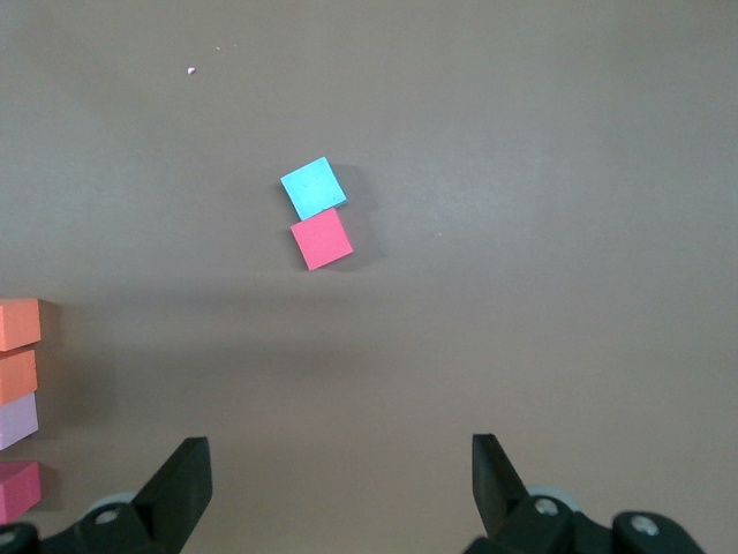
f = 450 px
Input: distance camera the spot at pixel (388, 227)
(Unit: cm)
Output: It's about 60.3 centimeters away.
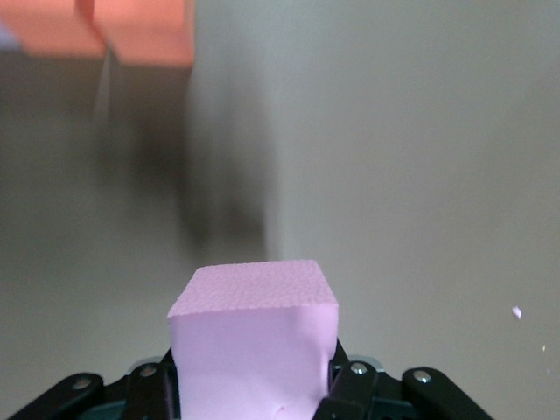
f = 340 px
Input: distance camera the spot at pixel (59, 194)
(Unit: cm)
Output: It's about 27.2 centimeters away.
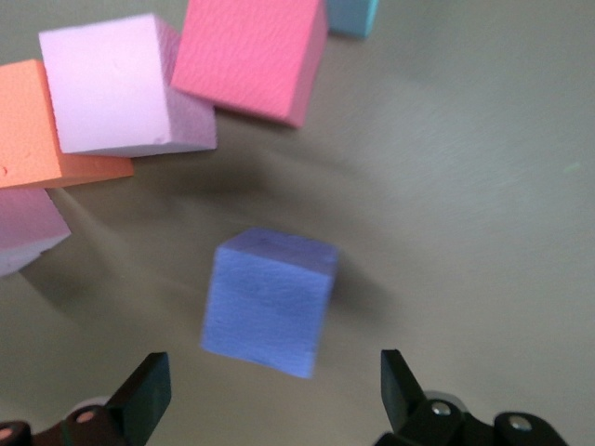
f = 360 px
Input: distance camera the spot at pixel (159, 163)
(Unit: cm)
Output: It's about 23.8 centimeters away.
